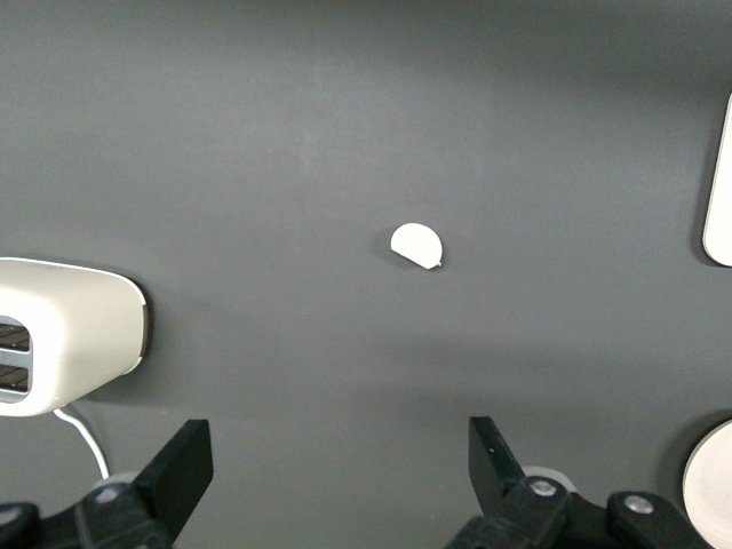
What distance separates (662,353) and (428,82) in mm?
442

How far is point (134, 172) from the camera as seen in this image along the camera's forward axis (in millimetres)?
559

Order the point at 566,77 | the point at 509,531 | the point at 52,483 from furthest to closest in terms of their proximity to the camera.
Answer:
the point at 52,483, the point at 566,77, the point at 509,531

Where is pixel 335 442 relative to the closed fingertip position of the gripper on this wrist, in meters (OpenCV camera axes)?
(-0.035, 0.154, 0.425)

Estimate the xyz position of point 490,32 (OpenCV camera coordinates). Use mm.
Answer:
(141, -289, 514)

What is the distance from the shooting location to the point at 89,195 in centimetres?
56.6

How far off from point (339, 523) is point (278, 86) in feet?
1.892

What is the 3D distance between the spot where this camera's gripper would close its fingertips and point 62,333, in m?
0.388

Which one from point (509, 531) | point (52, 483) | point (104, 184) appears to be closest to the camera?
point (509, 531)

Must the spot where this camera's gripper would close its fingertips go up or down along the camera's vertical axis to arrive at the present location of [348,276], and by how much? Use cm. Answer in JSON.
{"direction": "up", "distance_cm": 6.6}

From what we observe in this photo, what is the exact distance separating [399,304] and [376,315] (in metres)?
0.032

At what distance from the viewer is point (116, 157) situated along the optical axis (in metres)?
0.558

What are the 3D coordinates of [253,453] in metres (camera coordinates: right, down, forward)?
(-0.158, 0.236, 0.598)

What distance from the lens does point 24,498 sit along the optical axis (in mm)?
626

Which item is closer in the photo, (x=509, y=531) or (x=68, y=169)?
(x=509, y=531)

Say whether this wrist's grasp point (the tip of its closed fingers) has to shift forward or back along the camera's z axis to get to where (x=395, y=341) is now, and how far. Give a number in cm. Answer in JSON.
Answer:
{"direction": "forward", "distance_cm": 40.3}

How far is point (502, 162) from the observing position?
532 millimetres

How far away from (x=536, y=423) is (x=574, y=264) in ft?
0.687

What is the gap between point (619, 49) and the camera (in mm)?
508

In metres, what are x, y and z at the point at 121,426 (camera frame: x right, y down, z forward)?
(-0.341, 0.202, 0.604)

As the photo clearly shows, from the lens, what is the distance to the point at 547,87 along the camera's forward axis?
51.8 centimetres

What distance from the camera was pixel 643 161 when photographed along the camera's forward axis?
52.2 centimetres

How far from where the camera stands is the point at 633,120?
517 millimetres

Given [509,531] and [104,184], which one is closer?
[509,531]

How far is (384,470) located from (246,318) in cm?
27.3

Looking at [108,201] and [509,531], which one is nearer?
[509,531]

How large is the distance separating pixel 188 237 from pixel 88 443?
1.068ft
